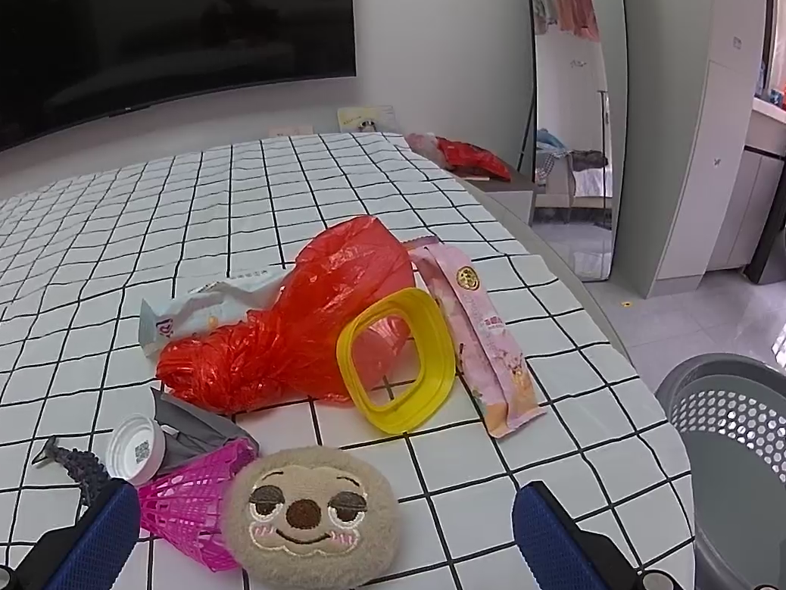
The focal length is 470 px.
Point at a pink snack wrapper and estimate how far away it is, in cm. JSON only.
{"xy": [487, 339], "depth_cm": 24.9}
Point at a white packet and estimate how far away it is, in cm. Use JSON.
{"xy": [207, 313], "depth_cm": 27.2}
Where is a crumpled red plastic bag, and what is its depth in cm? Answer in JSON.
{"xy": [297, 316], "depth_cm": 24.6}
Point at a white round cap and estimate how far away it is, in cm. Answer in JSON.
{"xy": [136, 449], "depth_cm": 24.4}
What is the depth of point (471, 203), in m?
0.463
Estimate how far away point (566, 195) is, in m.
1.447
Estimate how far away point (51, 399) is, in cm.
28.5
